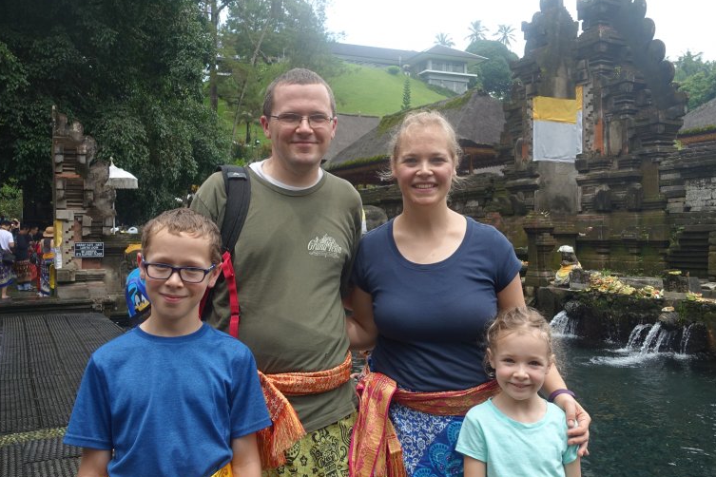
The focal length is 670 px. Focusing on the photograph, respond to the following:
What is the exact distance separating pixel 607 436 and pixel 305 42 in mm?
31358

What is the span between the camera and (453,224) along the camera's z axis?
84.3 inches

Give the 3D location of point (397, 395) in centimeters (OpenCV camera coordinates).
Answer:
(12, 49, 210)

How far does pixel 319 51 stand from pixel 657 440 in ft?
104

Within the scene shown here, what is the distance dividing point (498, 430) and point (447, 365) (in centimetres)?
24

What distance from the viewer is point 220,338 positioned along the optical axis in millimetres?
1828

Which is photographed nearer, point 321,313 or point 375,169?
point 321,313

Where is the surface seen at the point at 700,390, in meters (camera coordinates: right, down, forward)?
(4.03, 1.78, 7.98)

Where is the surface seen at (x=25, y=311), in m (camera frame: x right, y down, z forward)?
(-5.36, 1.17, 10.81)

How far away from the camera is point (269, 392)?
1.94 meters

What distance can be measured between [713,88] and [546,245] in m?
33.0

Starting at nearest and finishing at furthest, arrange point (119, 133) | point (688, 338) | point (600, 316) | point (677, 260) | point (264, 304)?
point (264, 304), point (688, 338), point (600, 316), point (677, 260), point (119, 133)

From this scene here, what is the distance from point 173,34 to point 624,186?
38.7 ft

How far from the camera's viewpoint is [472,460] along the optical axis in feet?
6.28

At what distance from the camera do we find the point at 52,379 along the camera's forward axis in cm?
596

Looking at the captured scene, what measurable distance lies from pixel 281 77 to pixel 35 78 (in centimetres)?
1613

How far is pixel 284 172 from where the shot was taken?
82.0 inches

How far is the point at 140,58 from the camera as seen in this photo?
17896 mm

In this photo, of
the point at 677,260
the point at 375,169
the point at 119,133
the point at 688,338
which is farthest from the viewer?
the point at 375,169

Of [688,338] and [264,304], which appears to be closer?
[264,304]

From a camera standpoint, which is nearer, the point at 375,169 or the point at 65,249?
the point at 65,249

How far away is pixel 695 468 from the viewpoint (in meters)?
5.65

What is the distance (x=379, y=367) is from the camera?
7.19 feet
